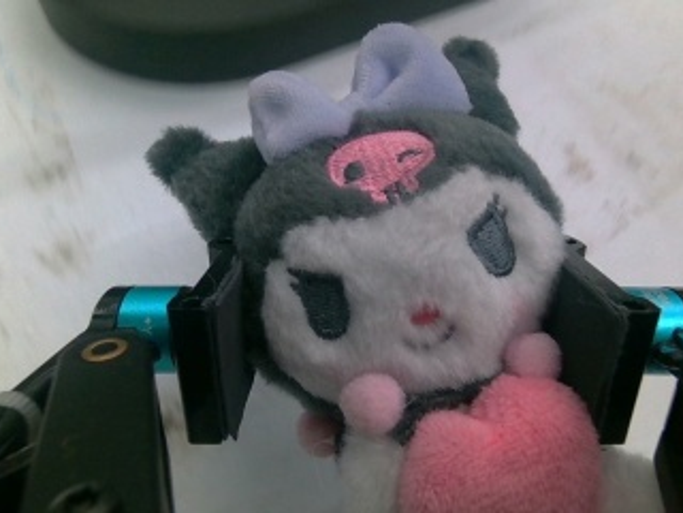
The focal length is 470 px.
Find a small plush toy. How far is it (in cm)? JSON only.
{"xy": [383, 206], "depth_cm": 8.2}
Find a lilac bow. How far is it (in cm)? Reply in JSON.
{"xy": [404, 73], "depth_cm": 9.7}
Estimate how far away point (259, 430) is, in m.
0.14
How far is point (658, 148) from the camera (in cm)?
22.9
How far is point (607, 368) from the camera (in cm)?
7.3
